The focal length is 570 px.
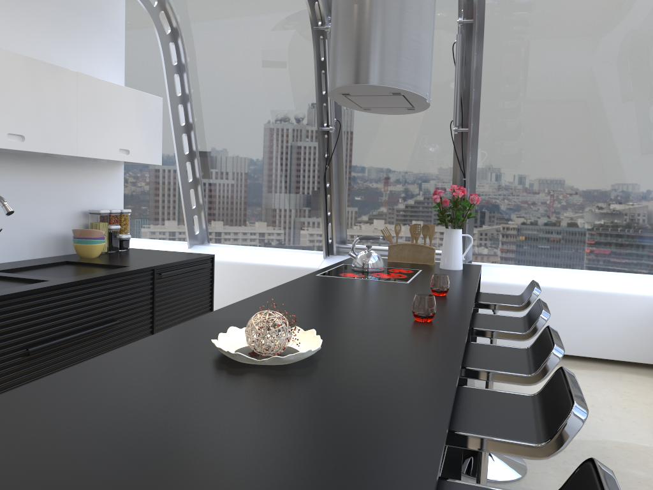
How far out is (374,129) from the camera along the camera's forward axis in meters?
5.37

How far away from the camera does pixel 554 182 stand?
5.07 metres

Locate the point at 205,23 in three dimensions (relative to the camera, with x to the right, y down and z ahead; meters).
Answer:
(-1.16, -2.12, 5.42)

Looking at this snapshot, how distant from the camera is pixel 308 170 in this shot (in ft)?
18.8

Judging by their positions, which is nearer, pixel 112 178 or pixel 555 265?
pixel 112 178

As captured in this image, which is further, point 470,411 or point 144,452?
point 470,411

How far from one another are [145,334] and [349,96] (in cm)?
193

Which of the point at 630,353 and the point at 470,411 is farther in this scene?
the point at 630,353

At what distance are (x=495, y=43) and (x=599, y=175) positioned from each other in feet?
4.80

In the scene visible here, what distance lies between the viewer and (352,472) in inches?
40.0

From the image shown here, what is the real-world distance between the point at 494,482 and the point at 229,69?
174 inches

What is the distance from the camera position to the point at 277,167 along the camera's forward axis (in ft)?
19.0

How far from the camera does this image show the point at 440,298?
2.82 meters

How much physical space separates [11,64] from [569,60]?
4.10 metres

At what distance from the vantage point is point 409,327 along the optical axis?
2159 mm

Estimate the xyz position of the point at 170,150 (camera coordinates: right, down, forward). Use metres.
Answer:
(-1.68, -1.02, 6.09)

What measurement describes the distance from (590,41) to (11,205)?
4468 mm

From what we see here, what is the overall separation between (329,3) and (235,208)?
2.31 metres

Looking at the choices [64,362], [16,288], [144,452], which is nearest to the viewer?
[144,452]

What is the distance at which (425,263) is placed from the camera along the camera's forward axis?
14.0 feet

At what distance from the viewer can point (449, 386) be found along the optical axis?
150cm

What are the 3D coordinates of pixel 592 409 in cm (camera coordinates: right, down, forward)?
(176, 109, 374)

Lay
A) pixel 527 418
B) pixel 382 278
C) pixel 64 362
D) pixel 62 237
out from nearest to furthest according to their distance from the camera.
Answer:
pixel 527 418
pixel 64 362
pixel 382 278
pixel 62 237
